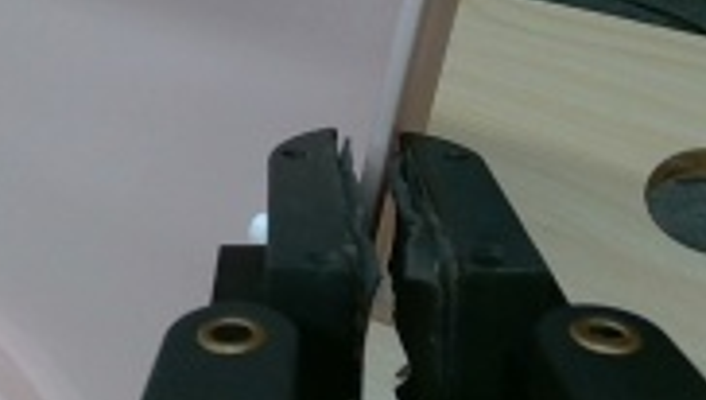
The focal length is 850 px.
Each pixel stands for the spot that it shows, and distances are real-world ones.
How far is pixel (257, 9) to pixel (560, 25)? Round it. around 26 centimetres
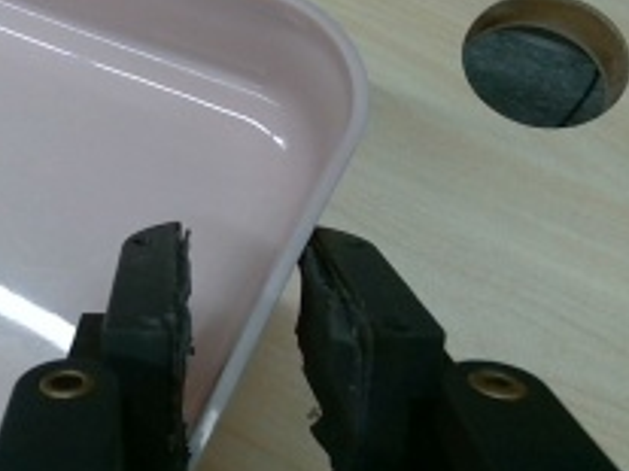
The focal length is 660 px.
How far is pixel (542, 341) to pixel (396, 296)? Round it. around 13 centimetres
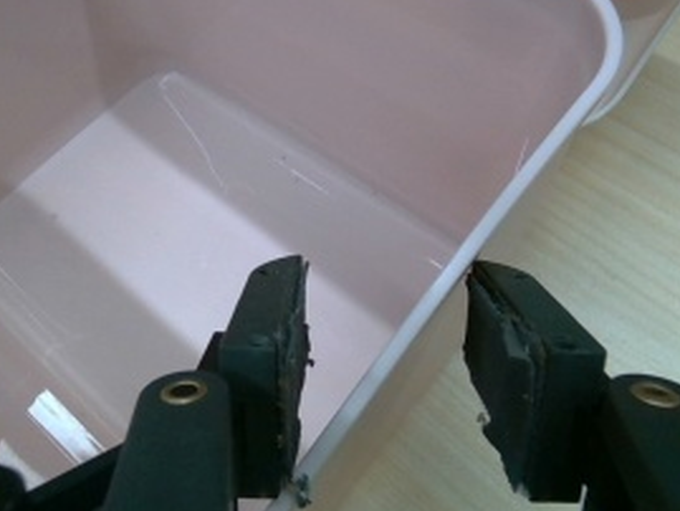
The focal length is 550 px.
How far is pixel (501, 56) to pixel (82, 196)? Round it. around 19 centimetres
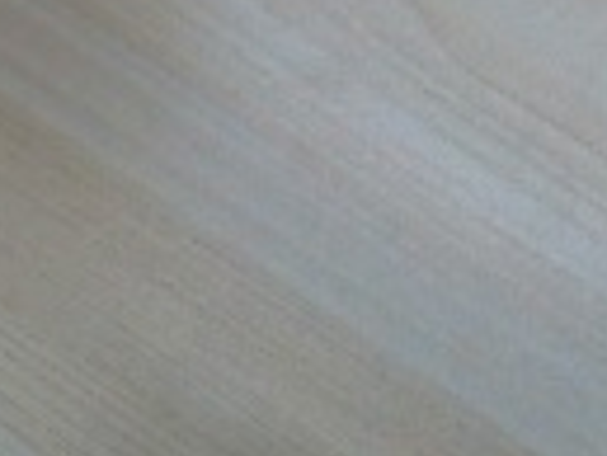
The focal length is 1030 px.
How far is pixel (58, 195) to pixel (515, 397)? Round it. around 8 centimetres
